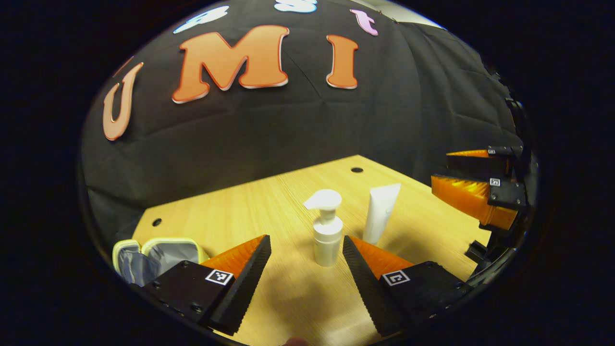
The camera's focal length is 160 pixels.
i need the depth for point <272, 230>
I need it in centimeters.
About 35.1cm
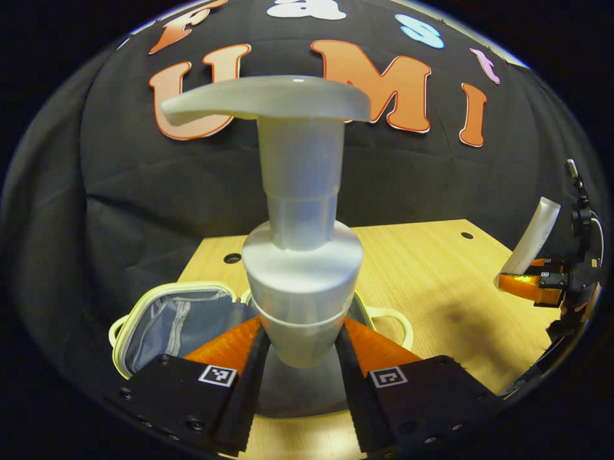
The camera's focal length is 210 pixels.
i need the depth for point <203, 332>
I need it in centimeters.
About 29.1cm
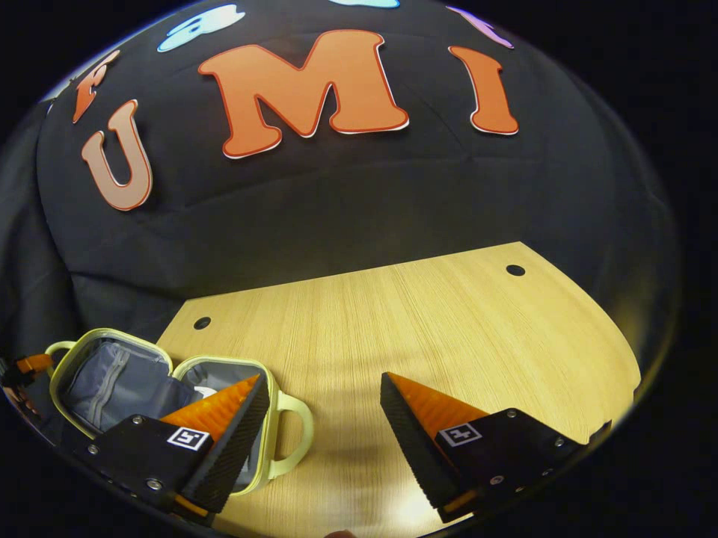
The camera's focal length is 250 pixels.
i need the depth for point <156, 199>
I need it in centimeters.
About 38.7cm
